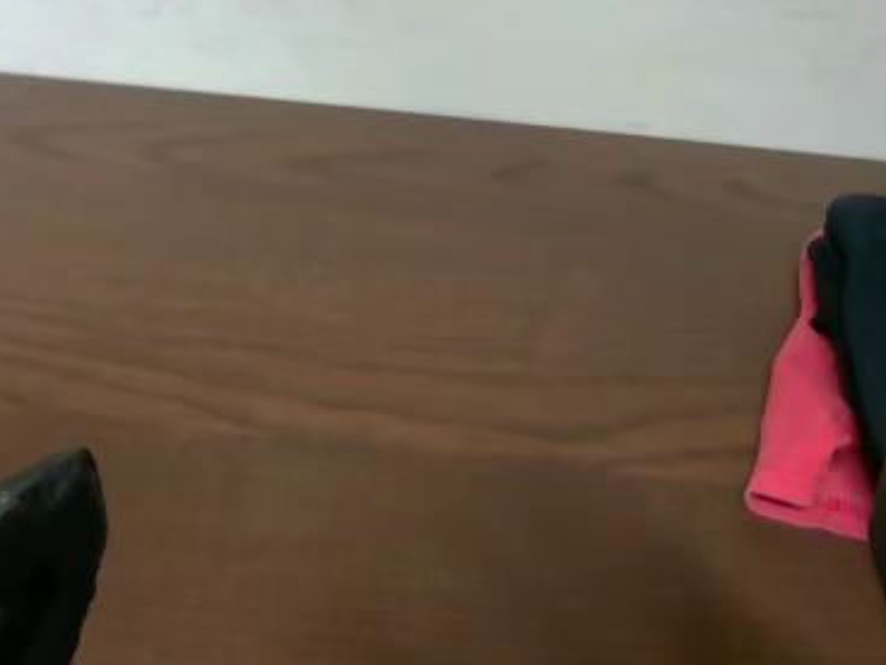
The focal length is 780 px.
the garment at (810, 485) fingertip range - 265 mm
